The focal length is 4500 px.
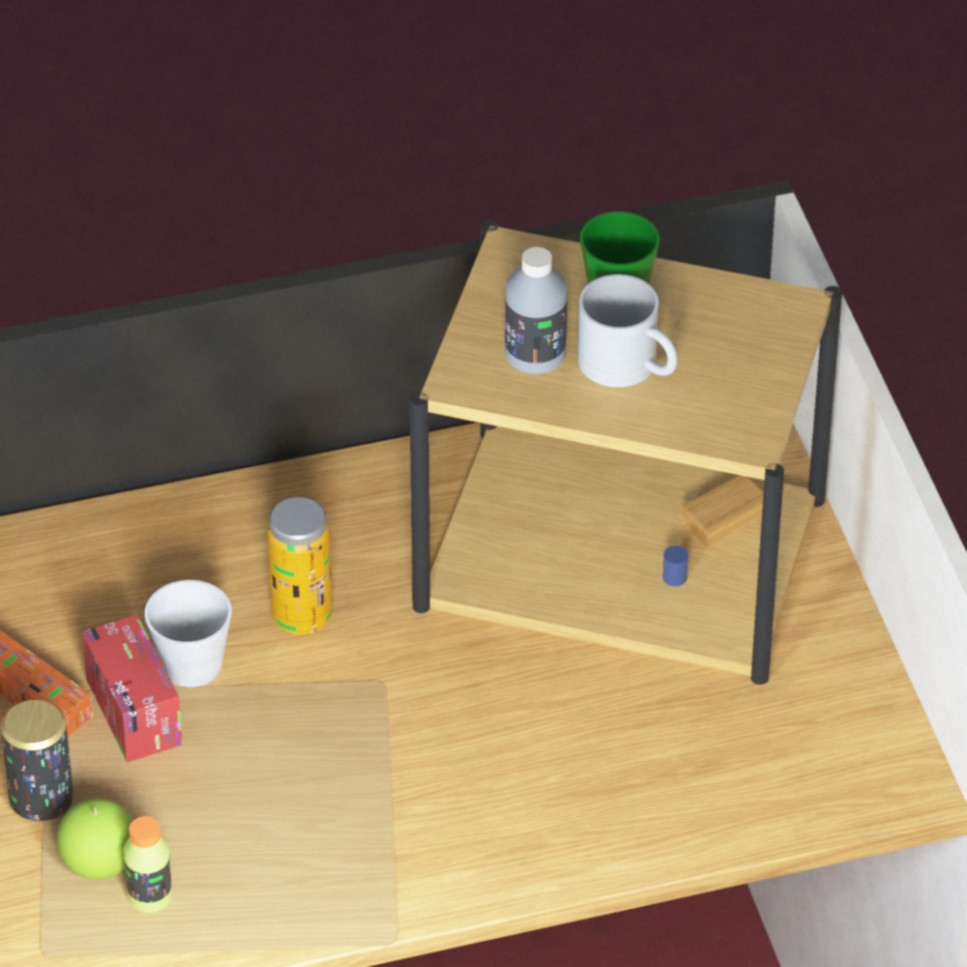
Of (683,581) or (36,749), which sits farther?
(683,581)

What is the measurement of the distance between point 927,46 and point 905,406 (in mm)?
765

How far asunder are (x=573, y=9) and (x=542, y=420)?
2.36 meters

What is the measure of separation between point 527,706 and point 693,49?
2245mm

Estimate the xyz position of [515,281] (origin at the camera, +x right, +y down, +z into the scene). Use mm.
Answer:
(33, -204, 4554)

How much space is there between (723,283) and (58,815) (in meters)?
0.88

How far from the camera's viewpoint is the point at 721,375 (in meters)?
4.61

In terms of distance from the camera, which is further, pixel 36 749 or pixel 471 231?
pixel 471 231

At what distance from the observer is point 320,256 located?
253.97 inches

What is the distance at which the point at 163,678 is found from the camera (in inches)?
182.71

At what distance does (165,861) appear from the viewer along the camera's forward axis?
448.6 cm

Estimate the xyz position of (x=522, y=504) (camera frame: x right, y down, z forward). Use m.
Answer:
(0.043, 0.023, 4.899)

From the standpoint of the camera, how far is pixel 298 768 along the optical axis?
183.39 inches

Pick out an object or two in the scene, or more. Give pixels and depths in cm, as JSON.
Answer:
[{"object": "box", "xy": [132, 688], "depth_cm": 463.1}, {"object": "jar", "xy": [299, 566], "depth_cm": 470.4}]

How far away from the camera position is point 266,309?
15.771ft

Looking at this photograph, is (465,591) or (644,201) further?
(644,201)

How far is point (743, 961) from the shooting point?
5.58 metres

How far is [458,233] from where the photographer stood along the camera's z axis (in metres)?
6.49
